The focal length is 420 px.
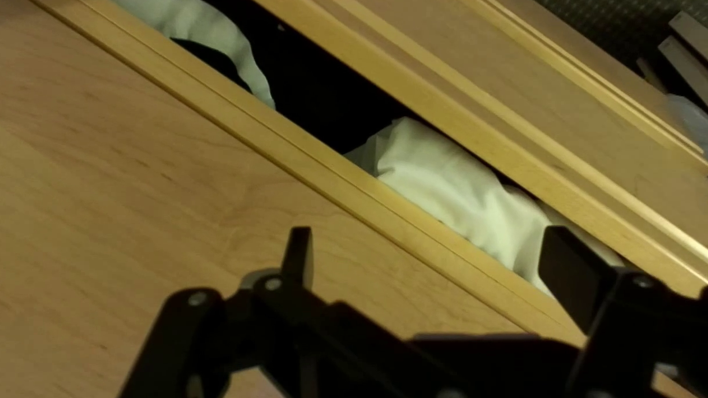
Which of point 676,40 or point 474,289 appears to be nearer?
point 474,289

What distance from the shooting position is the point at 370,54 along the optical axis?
238mm

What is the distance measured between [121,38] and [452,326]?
0.247m

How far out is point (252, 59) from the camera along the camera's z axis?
1.002 feet

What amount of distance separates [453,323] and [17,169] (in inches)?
8.35

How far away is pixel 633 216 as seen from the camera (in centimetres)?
26.0

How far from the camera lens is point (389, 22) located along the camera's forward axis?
0.271 m

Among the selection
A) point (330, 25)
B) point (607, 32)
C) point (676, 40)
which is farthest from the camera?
point (607, 32)

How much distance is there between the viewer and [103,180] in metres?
0.183

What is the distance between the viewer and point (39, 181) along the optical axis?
17.0 centimetres

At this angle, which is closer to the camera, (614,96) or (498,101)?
(498,101)

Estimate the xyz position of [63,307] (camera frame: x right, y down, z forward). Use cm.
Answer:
(-10.1, 3.8, 14.6)

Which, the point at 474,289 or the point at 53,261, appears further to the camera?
the point at 474,289

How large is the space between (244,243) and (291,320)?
106 mm

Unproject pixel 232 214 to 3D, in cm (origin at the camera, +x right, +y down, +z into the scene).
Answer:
(-5.8, 0.7, 20.3)

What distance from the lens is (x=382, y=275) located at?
0.225 meters

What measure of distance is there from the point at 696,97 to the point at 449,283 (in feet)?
2.802

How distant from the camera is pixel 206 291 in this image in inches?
4.28

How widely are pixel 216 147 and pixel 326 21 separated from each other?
9.2 cm

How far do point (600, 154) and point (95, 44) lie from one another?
0.332m

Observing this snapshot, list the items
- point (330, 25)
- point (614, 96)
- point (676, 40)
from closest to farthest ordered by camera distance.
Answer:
1. point (330, 25)
2. point (614, 96)
3. point (676, 40)

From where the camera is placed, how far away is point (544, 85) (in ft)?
1.144

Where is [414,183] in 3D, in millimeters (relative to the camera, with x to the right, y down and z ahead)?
(39, -10, 274)
